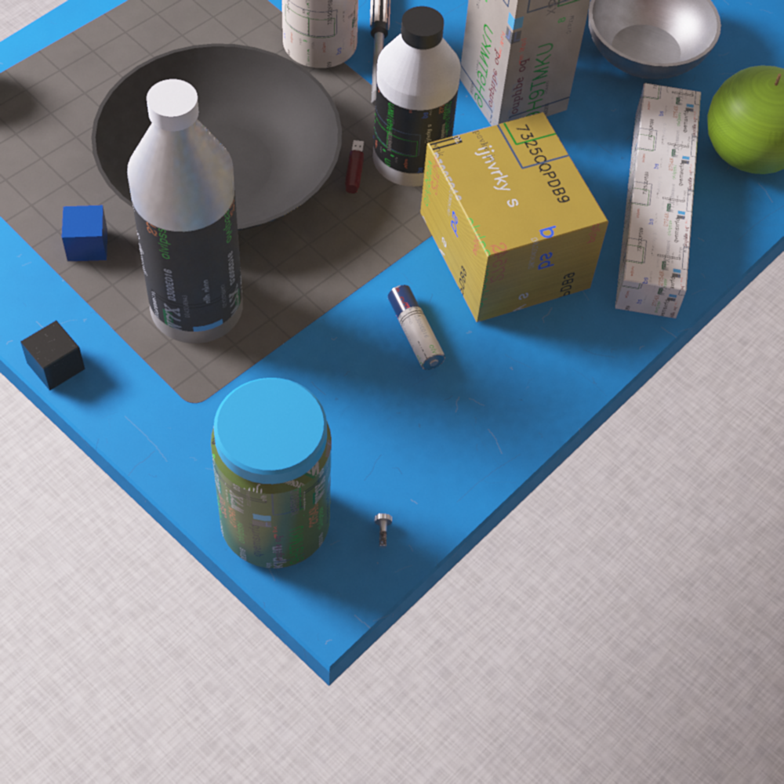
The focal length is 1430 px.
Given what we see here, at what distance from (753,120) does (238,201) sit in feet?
1.293

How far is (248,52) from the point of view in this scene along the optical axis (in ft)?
3.704

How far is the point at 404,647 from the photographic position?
1.893 m

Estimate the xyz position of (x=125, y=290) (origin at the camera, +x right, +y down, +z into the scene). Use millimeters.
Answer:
(-195, -74, 1047)

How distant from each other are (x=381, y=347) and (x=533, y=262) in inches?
4.92

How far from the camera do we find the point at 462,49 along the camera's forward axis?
1.148 metres

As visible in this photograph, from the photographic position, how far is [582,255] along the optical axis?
1024 millimetres

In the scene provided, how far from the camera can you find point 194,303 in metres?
0.983

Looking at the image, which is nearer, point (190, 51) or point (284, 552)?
point (284, 552)

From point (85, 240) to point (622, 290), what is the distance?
39.2 cm

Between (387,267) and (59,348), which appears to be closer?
(59,348)

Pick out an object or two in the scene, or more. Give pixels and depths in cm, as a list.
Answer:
- bottle (186,219): 90.8 cm
- box (511,215): 99.9 cm

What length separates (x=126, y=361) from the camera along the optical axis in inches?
39.98

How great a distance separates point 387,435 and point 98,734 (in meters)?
0.985

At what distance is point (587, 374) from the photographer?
1.028 metres

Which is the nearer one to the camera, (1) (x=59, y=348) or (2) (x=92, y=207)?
(1) (x=59, y=348)

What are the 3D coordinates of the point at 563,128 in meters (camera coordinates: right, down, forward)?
(0.138, -0.212, 1.153)

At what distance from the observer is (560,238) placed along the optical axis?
995 millimetres
